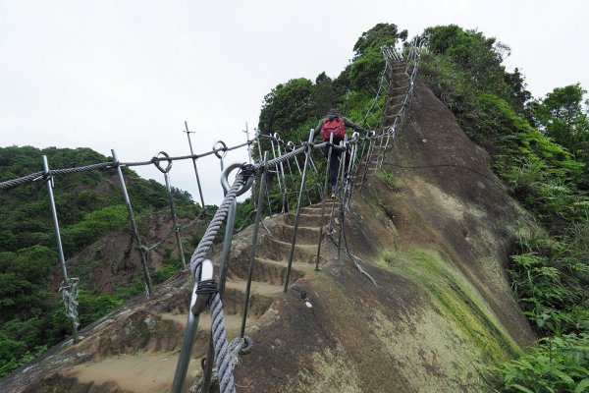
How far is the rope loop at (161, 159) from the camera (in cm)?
353.4
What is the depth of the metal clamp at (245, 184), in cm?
153.6
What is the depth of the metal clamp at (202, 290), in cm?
97.5
